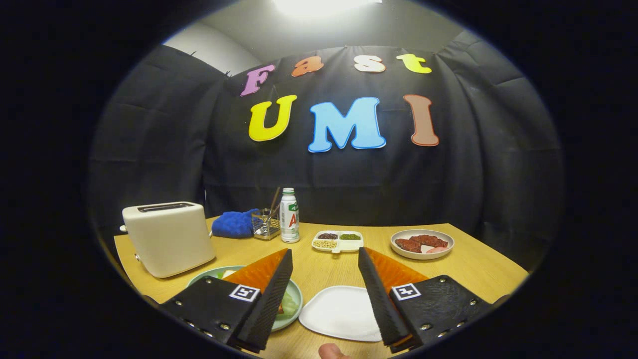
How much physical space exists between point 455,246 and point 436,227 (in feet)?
0.706

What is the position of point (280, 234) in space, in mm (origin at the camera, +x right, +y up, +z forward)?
(-161, -198, 548)

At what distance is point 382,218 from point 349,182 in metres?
0.233

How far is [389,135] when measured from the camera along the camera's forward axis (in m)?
0.648

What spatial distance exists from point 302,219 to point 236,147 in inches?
24.45

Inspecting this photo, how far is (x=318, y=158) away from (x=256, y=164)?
34.0cm

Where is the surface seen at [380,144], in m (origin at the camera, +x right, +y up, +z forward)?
(0.236, 0.203, 0.656)

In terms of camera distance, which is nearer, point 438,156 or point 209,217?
point 438,156

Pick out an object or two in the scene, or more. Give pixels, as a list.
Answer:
- leafy greens [288, 303]
- toaster [167, 239]
- white tray [339, 311]

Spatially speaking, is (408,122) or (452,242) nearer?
(452,242)

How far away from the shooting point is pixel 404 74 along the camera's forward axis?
0.606 metres

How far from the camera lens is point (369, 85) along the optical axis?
66.1 centimetres

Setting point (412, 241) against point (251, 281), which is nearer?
point (251, 281)

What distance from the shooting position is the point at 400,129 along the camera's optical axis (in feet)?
2.078

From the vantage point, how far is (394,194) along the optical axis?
66.0cm

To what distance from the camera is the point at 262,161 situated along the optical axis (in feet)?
2.618

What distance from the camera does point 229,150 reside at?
862 millimetres

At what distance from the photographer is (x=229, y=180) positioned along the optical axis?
0.859 m
